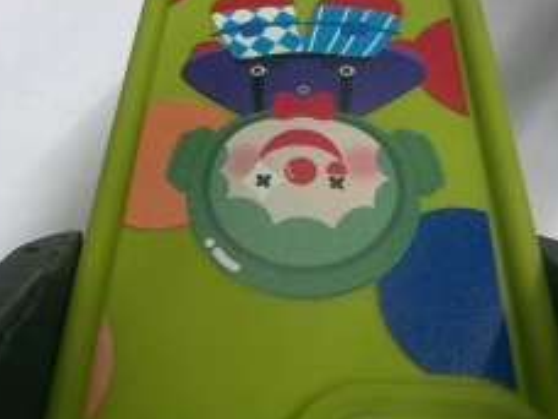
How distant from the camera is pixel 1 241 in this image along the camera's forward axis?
6.54 inches

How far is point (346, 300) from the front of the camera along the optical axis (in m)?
0.07

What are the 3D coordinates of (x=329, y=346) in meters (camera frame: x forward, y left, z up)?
(0.072, -0.007, -0.019)

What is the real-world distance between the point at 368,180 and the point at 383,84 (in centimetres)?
2.1

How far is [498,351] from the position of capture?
72mm

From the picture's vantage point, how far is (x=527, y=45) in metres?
0.21

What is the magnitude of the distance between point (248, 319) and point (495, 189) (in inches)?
1.69

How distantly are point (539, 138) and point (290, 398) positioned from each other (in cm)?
16.3

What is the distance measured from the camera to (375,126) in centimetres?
9.1

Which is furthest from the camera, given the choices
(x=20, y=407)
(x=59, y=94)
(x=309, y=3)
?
(x=59, y=94)

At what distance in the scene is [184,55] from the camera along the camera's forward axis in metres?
0.10

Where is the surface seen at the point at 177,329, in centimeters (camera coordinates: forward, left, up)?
(7.4, 1.4, -1.7)

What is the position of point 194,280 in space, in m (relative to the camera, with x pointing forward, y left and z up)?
(0.077, 0.013, -0.010)

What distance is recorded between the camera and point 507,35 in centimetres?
21.4

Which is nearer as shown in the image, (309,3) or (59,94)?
(309,3)

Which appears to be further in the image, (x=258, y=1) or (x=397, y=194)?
(x=258, y=1)

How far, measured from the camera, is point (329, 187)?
0.277ft

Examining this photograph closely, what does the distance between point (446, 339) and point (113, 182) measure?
0.182 ft

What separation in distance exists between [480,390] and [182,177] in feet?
0.17

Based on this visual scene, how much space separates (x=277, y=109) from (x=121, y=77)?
0.12m

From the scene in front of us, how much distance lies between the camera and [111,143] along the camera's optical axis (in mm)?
90

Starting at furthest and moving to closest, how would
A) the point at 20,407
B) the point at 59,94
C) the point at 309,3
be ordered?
the point at 59,94
the point at 309,3
the point at 20,407

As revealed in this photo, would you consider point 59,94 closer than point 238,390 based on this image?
No
